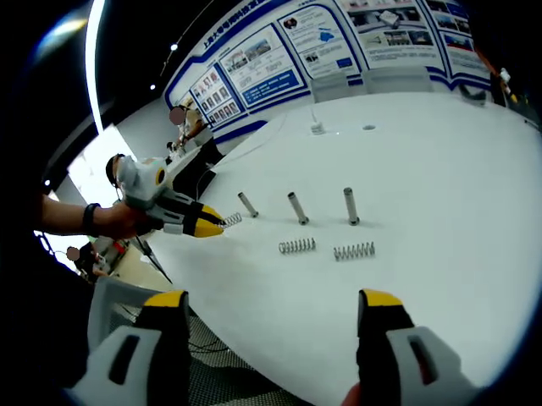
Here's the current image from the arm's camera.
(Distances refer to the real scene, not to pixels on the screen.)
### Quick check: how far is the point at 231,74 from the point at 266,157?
2.65 metres.

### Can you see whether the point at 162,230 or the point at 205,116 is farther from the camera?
The point at 205,116.

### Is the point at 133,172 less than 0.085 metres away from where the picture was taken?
No.

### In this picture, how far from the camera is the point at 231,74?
2.20 metres.

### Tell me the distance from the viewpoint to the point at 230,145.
3.62 metres.

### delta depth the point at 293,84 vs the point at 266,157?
1.37 metres.

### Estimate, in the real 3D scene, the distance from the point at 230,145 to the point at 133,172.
3.76 metres.

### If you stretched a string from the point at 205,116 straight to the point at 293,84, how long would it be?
2.20 metres.

